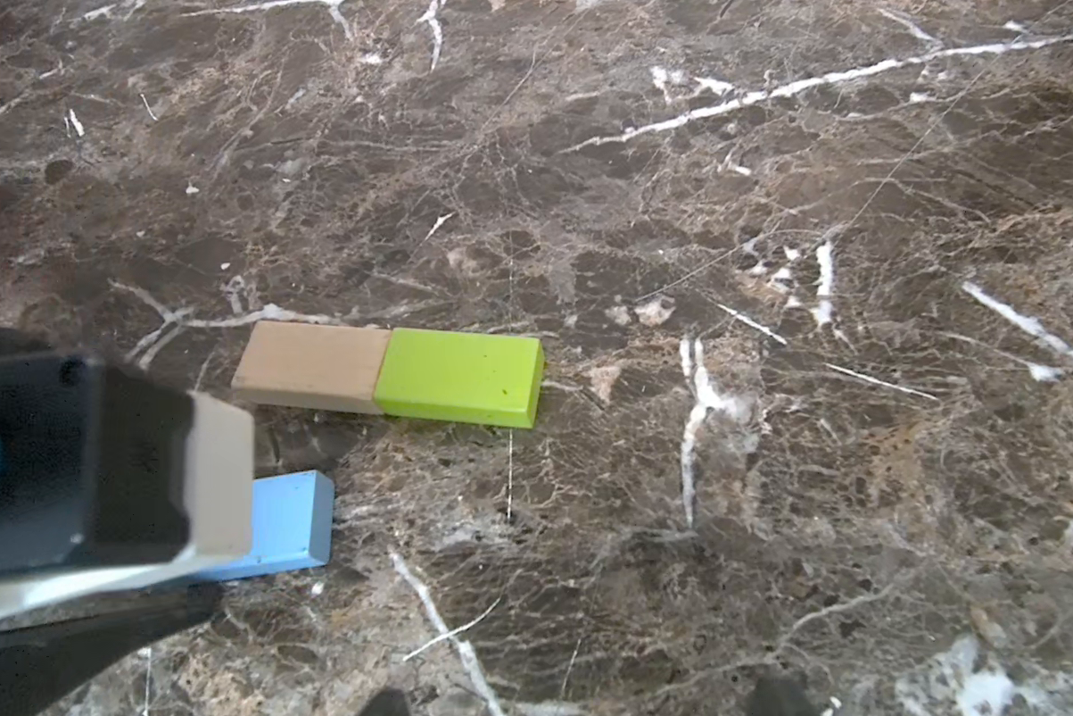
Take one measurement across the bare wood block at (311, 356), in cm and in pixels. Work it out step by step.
Real size ≈ 3.2 cm
Opposite edges: (307, 407), (314, 325)
Apparent size = sqrt((314 - 307)^2 + (407 - 325)^2) = 82 px
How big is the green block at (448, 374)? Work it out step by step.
Real size ≈ 6.2 cm
Opposite edges: (381, 368), (539, 384)
Apparent size = sqrt((539 - 381)^2 + (384 - 368)^2) = 159 px
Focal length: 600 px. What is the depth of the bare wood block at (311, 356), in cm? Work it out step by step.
Depth = focal length * real size / apparent size = 600 * 3.2 / 82 = 23.4 cm
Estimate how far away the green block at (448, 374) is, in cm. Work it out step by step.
Depth = focal length * real size / apparent size = 600 * 6.2 / 159 = 23.4 cm
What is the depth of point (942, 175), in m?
0.267
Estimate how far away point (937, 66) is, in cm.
29.7
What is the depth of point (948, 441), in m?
0.214
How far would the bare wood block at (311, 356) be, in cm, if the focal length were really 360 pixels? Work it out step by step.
Depth = focal length * real size / apparent size = 360 * 3.2 / 82 = 14.0 cm
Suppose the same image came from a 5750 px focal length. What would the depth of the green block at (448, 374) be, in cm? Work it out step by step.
Depth = focal length * real size / apparent size = 5750 * 6.2 / 159 = 224.2 cm
